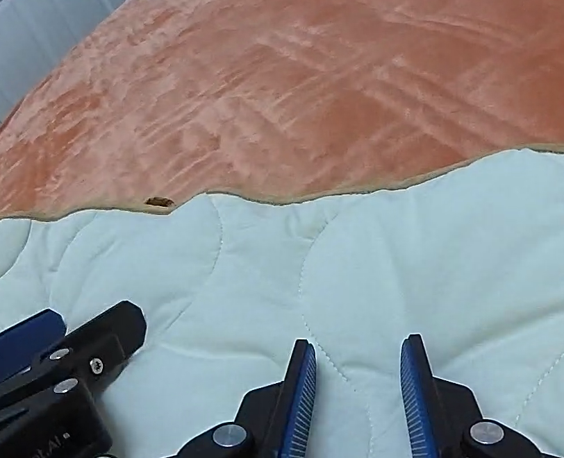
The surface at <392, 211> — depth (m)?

The camera is 0.147m from the surface at <392, 211>.

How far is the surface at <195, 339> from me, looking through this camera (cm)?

Depth: 14.3cm.

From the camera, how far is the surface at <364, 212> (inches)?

Close to 6.0in.

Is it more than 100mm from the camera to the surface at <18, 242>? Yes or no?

Yes.

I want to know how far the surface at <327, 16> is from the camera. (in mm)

377mm.

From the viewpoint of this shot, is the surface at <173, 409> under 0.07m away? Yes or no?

No.

